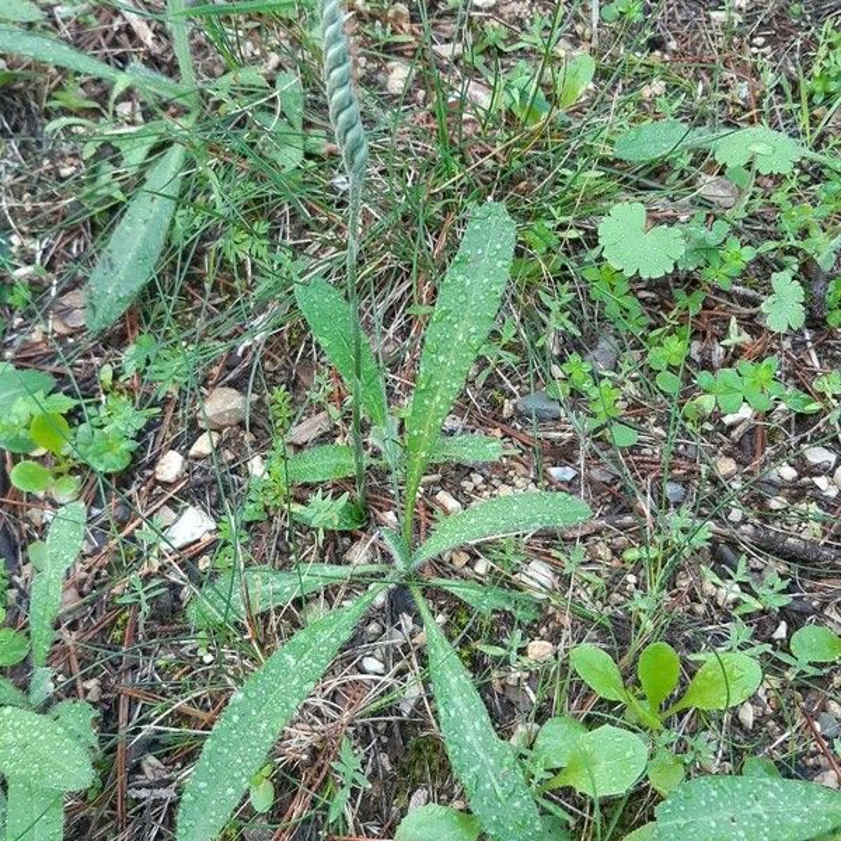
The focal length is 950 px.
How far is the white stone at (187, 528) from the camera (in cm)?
39.0
